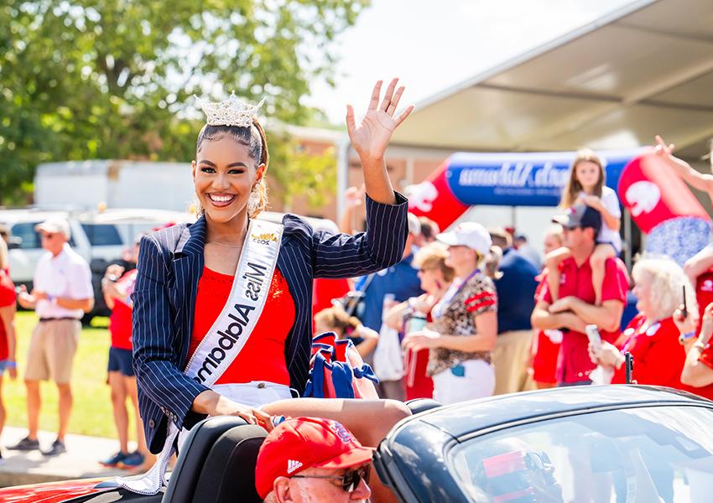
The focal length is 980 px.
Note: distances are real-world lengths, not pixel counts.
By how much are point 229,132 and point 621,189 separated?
633 cm

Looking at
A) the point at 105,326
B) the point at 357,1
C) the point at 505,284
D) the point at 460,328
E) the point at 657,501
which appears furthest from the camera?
the point at 357,1

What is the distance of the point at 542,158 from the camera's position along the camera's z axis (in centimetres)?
1020

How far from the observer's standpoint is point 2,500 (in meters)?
3.10

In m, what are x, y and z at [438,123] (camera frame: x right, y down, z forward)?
(1.33, -2.09, 16.05)

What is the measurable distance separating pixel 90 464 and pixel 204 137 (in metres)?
5.57

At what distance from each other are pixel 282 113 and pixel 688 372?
89.1 ft

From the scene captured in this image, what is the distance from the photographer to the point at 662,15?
1262 cm

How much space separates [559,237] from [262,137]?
4.69 meters

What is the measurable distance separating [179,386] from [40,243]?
1761 centimetres

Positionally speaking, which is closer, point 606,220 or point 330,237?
point 330,237

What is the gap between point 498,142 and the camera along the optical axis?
1795 cm

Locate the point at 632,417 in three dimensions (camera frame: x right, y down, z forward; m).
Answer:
(0.66, 0.40, 2.36)

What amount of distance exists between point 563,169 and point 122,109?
2378cm

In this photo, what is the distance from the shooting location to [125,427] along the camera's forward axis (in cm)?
814

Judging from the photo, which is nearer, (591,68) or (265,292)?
(265,292)

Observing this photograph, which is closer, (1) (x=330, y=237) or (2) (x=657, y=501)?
(2) (x=657, y=501)

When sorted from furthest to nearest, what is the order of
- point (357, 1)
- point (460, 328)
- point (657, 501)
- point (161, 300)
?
1. point (357, 1)
2. point (460, 328)
3. point (161, 300)
4. point (657, 501)

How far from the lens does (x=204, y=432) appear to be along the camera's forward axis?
248cm

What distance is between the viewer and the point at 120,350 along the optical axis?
314 inches

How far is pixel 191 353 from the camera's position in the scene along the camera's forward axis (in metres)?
2.97

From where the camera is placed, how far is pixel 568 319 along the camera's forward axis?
6.40 m

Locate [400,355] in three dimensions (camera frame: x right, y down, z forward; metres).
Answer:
(0.33, 0.77, 7.32)
